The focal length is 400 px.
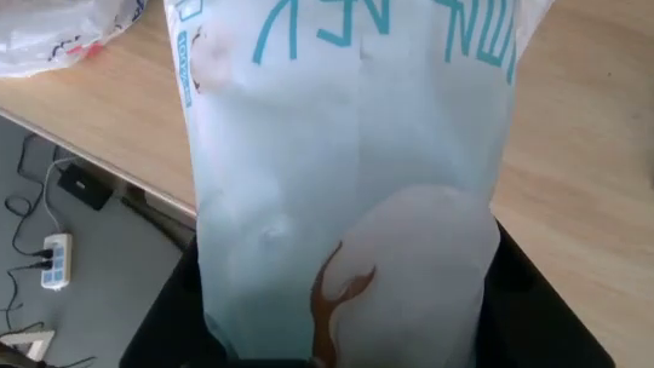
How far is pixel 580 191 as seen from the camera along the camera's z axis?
0.871 ft

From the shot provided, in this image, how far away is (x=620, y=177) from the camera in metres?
0.266

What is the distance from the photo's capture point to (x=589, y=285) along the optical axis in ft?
0.815

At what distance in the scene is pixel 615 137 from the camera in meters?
0.275

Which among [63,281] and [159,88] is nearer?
[159,88]

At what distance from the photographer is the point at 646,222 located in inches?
10.12

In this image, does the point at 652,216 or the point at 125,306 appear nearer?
the point at 652,216

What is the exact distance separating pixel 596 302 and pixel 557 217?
5.5cm

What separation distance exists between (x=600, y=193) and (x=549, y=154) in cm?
3.9

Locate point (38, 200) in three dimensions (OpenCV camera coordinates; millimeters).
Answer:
(-970, 55, 1281)

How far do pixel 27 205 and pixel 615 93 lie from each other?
1573 mm

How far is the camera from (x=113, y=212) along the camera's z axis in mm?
1250

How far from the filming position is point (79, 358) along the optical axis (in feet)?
3.748

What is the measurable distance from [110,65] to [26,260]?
126.0 cm

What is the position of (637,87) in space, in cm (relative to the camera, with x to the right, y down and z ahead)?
(21.7, -6.7, 28.4)

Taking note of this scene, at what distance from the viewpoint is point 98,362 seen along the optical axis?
1.134m

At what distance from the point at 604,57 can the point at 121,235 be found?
1291 millimetres

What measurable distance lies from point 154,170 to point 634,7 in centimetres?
37.9

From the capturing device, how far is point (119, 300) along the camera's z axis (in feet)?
3.850

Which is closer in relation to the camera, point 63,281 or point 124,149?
point 124,149

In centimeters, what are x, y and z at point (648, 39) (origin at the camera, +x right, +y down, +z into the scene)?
(23.2, -10.5, 29.4)
